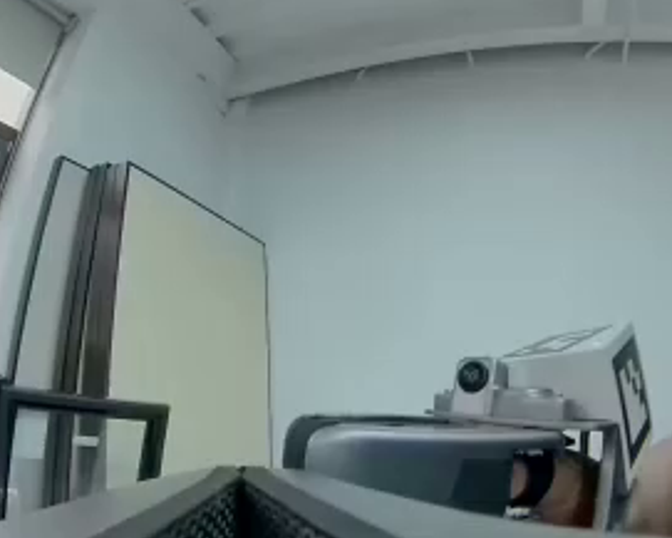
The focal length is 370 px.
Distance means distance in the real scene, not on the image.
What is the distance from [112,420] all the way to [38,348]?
55.1 cm

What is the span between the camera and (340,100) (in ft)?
6.414

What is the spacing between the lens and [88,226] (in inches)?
43.72

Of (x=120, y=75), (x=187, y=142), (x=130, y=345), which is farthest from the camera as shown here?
(x=187, y=142)

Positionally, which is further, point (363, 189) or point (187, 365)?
point (363, 189)

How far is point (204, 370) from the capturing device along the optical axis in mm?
1268

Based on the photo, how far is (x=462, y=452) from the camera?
0.120 m

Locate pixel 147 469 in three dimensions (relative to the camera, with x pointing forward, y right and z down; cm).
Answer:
(72.2, -41.9, 47.4)

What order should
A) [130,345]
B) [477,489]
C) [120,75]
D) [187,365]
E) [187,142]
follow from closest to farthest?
[477,489], [130,345], [187,365], [120,75], [187,142]

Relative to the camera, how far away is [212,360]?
4.309ft

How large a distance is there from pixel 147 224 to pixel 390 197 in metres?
1.064

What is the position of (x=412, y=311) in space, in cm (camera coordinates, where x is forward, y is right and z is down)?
(156.5, 31.8, 17.0)

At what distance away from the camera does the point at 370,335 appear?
1588 millimetres

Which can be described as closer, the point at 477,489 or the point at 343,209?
the point at 477,489

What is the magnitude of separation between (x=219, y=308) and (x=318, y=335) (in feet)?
1.544

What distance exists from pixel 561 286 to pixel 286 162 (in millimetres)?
1396

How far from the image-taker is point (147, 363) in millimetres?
1027

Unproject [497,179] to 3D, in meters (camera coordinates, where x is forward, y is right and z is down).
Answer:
(1.606, 0.695, -0.379)

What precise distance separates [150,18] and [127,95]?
470 mm

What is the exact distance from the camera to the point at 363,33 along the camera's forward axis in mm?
1877

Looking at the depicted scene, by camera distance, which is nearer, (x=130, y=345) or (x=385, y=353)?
(x=130, y=345)

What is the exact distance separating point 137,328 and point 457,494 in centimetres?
110.7

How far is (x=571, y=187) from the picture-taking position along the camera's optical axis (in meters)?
1.505
